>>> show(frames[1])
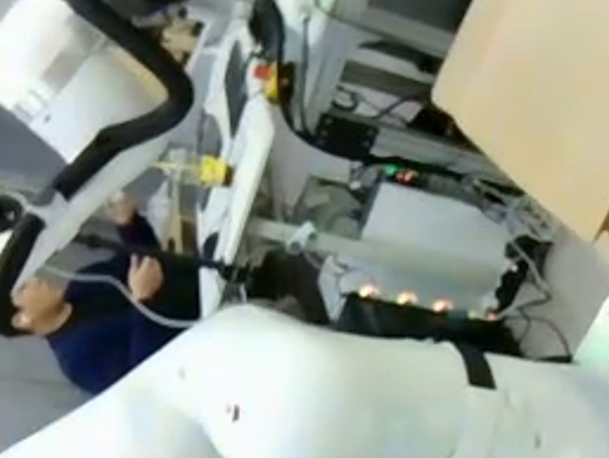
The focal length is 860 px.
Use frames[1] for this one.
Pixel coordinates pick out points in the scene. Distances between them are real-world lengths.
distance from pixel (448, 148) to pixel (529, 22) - 1.69 m
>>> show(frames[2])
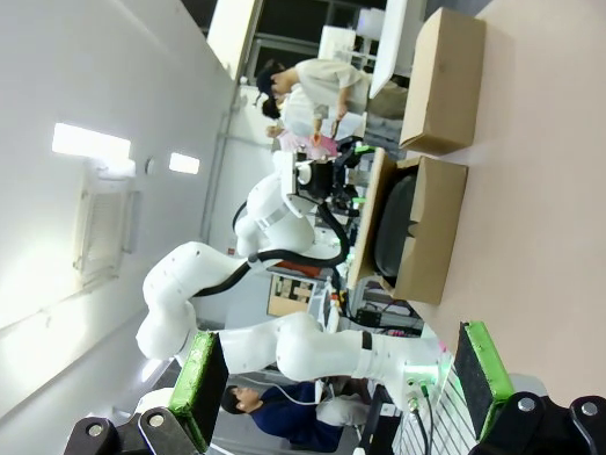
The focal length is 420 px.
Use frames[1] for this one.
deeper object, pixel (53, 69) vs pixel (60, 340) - pixel (60, 340)
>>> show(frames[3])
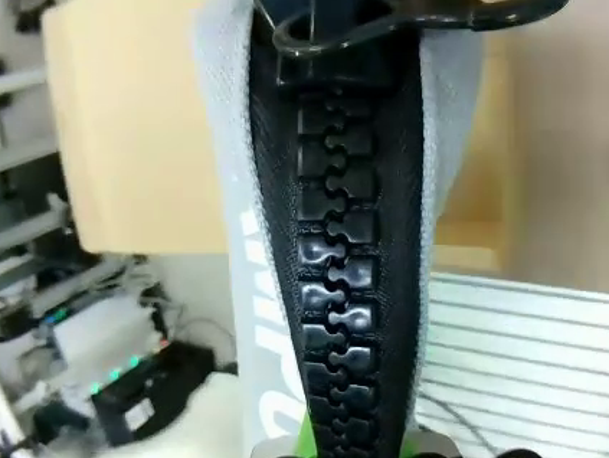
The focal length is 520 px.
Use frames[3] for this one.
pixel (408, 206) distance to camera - 0.09 m
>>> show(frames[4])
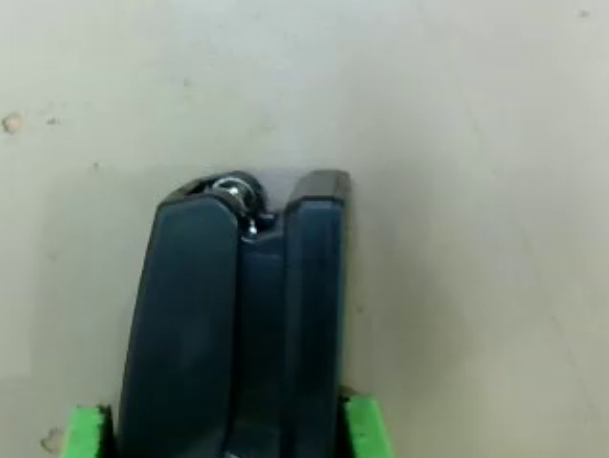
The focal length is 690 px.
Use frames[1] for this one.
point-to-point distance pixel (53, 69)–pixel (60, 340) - 2.13 m
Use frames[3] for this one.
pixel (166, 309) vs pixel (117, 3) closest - pixel (117, 3)
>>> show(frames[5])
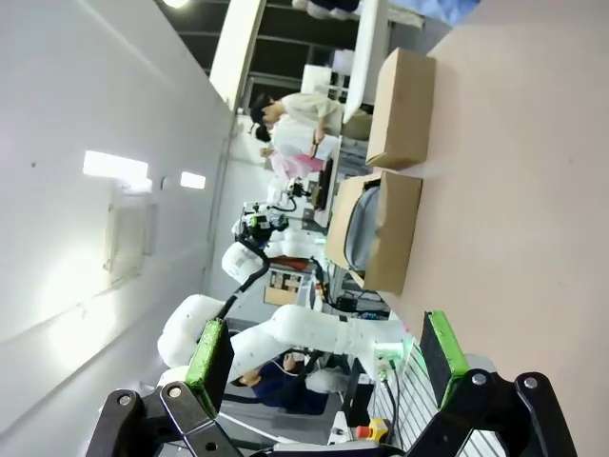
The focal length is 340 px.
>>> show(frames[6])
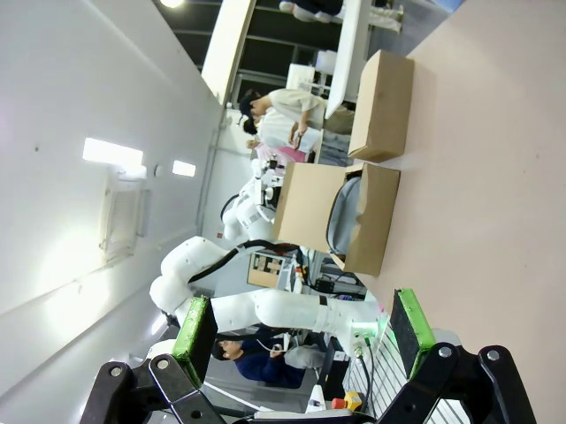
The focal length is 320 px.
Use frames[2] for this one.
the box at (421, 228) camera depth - 0.67 m
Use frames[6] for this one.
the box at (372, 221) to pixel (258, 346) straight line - 2.56 m
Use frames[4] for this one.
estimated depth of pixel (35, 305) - 0.15 m
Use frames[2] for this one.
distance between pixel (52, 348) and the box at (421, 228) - 2.60 m
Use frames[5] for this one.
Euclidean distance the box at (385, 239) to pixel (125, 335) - 3.19 m
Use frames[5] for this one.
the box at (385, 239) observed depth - 0.67 m
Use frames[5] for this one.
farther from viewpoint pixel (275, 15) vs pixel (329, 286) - pixel (275, 15)
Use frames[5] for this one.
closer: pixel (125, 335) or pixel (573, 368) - pixel (573, 368)
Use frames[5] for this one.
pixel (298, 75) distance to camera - 6.13 m
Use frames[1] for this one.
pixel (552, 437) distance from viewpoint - 0.63 m
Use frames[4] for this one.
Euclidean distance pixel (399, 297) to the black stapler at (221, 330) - 0.05 m
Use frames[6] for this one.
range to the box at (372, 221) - 0.68 m
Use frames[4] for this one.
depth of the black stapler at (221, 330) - 0.11 m
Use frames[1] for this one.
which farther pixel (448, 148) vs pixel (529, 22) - pixel (448, 148)
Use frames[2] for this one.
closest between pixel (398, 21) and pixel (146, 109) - pixel (398, 21)
